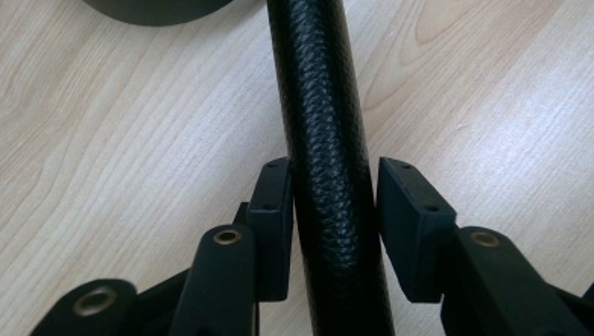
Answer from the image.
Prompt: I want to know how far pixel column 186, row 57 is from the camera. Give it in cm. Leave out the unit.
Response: 18.8

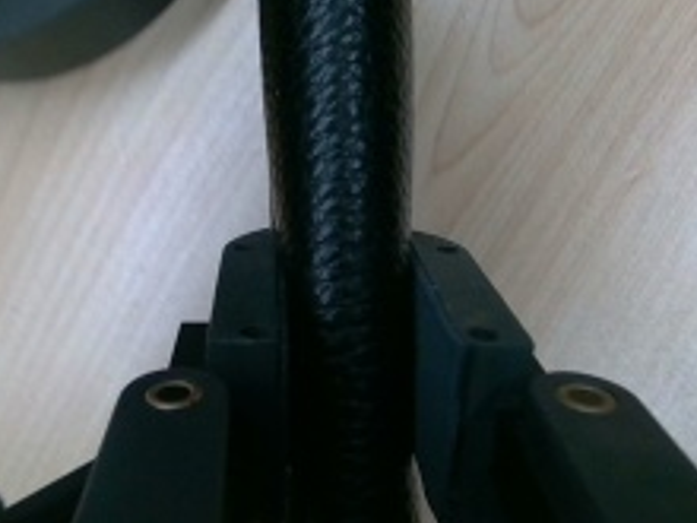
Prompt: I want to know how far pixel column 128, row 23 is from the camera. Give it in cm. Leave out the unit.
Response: 20.0

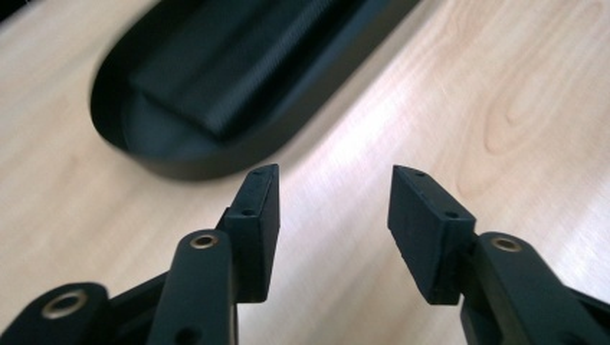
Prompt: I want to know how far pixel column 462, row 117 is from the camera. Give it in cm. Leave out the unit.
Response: 17.4

